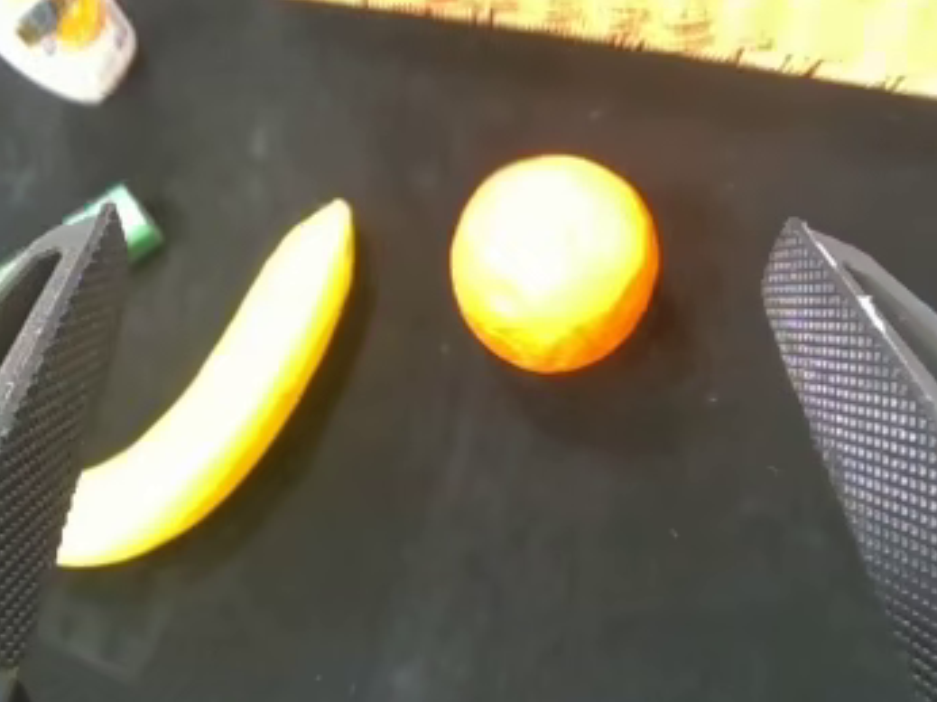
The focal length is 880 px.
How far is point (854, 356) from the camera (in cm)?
10.4
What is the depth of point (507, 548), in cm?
30.5
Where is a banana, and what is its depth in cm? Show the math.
Location: (155, 486)
Endpoints: (87, 566), (354, 252)
Size in pixels = √((354 − 87)² + (566 − 252)²) = 412 px
Actual size ≈ 15.2 cm
Distance = focal length × actual size ÷ size in pixels = 880 × 15.2 ÷ 412 = 32.5 cm
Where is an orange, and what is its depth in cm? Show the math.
Location: (559, 237)
Endpoints: (505, 359), (600, 167)
Size in pixels = √((600 − 505)² + (359 − 167)²) = 214 px
Actual size ≈ 7.2 cm
Distance = focal length × actual size ÷ size in pixels = 880 × 7.2 ÷ 214 = 29.6 cm
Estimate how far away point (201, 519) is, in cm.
33.6
